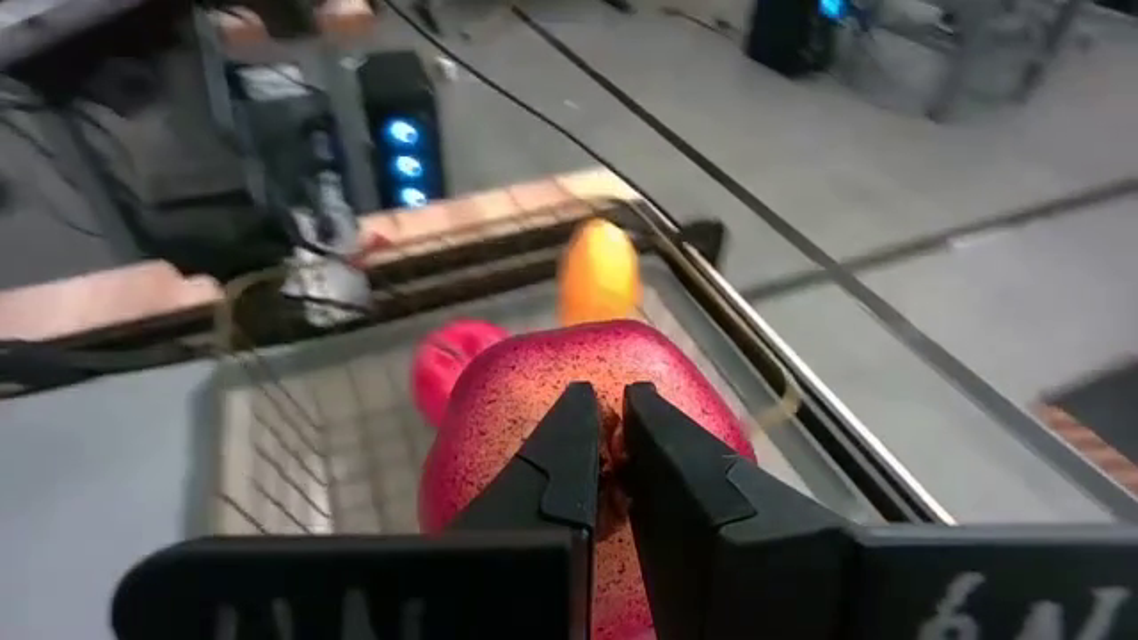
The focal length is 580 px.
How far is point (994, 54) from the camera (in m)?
2.665
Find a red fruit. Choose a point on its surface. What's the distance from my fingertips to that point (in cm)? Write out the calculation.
Where the fingertips would meet: at (621, 412), depth ≈ 10.9 cm
Red fruit: at (459, 340), depth ≈ 38.1 cm
Forward = object depth - fingertip depth = 38.1 - 10.9 = 27.2 cm
Right of the fingertips ≈ -8.0 cm
Down from the fingertips ≈ -0.1 cm
Total distance = √(forward² + right² + down²) = √(27.2² + (-8.0)² + (-0.1)²) = 28.4 cm
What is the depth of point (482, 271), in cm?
53.8
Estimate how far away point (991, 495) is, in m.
1.294
